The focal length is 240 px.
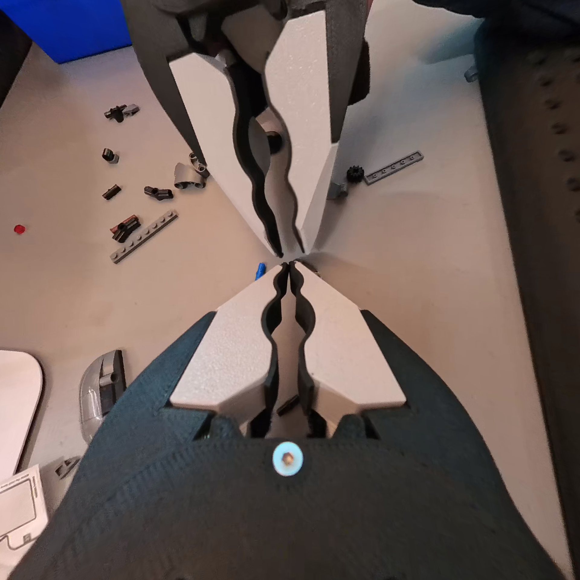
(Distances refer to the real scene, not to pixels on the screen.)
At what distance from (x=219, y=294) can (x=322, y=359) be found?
0.126 meters

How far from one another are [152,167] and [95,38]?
194 millimetres

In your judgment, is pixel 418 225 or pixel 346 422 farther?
pixel 418 225

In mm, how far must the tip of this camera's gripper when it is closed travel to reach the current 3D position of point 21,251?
252

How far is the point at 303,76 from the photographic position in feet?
0.315

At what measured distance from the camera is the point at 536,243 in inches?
5.91

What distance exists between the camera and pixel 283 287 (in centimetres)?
12.4

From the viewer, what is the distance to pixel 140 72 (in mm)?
268

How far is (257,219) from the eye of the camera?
0.450ft

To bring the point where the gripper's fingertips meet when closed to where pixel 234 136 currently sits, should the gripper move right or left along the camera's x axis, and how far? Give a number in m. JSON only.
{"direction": "left", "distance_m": 0.026}

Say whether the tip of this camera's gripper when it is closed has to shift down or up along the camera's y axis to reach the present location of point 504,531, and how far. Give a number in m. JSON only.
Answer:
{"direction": "down", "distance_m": 0.058}

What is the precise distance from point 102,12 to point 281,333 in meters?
0.379

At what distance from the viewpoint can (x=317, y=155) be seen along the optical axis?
0.366ft

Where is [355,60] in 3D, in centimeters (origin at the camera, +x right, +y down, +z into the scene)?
(2.4, -8.5, 9.0)

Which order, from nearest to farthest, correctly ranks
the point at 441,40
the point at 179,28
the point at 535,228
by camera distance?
1. the point at 179,28
2. the point at 535,228
3. the point at 441,40

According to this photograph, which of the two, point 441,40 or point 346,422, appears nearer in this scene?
point 346,422

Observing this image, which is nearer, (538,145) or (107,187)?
(538,145)

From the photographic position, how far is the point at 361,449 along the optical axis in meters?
0.051

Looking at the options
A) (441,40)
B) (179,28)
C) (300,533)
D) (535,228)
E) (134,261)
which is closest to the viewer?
(300,533)

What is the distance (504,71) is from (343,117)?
190 millimetres

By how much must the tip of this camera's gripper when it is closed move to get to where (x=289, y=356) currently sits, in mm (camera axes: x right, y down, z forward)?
(0, 60, 12)

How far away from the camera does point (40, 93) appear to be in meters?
0.282

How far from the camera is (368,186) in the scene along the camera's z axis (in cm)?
19.1

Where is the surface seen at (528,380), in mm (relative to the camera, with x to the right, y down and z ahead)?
(139, 53, 142)

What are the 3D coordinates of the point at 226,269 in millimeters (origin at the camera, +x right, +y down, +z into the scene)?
(-49, -16, 188)

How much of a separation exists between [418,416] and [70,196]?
317mm

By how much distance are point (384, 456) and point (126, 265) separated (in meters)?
0.222
